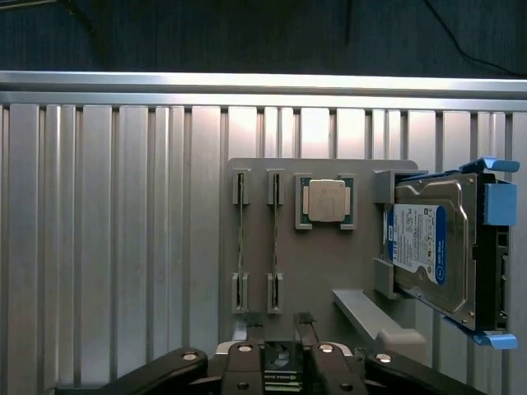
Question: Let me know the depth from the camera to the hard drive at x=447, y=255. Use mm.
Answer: 229 millimetres

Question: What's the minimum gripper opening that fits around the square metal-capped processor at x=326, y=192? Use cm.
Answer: 3.9 centimetres

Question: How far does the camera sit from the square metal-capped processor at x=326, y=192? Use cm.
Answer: 33.6 centimetres

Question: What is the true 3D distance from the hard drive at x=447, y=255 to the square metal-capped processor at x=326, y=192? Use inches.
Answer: 5.3 inches

